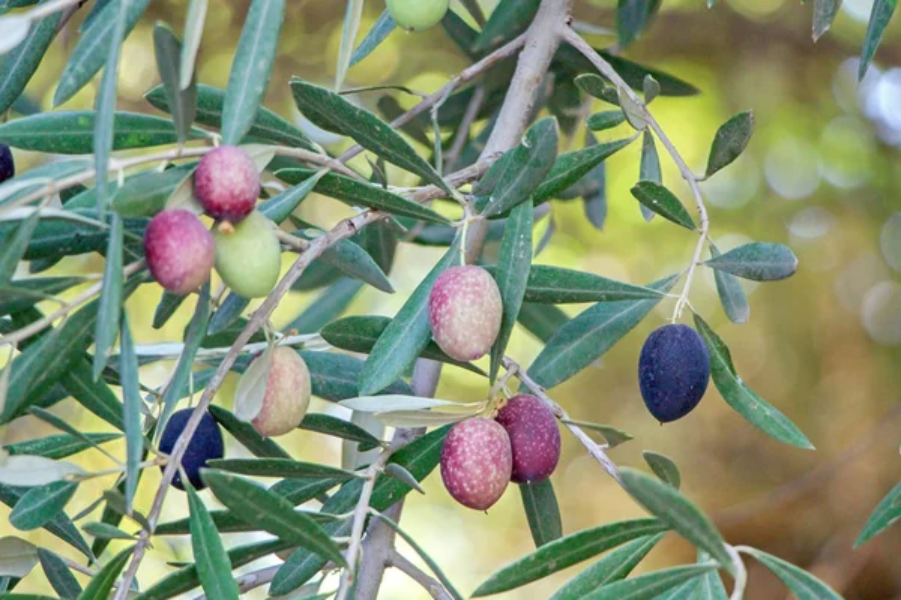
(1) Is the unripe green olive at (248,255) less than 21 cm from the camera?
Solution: nope
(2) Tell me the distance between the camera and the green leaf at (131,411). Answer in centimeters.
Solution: 39 cm
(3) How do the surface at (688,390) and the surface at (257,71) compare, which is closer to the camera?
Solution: the surface at (257,71)
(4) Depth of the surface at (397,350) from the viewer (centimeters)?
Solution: 44 cm
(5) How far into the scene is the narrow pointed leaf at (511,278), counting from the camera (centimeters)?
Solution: 43 cm
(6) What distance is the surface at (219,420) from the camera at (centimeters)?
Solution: 47 cm
